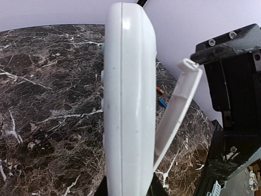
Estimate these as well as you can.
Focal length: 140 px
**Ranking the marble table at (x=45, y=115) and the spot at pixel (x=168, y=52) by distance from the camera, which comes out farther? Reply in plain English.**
Probably the spot at pixel (x=168, y=52).

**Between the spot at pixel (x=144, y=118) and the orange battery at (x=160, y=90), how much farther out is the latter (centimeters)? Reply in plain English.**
43 centimeters.

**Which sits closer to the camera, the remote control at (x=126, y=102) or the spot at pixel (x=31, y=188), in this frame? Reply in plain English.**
The remote control at (x=126, y=102) is the nearer one.

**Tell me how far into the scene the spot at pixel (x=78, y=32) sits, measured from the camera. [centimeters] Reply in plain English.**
46 centimeters.

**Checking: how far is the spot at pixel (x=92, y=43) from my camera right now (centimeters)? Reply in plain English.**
46 centimeters or so.

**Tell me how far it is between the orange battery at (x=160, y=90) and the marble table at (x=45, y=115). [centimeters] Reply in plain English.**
Around 37 centimeters.

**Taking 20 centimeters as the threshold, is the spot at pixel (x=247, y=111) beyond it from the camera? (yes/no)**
No

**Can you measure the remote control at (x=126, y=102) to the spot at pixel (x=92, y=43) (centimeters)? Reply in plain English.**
Roughly 47 centimeters.

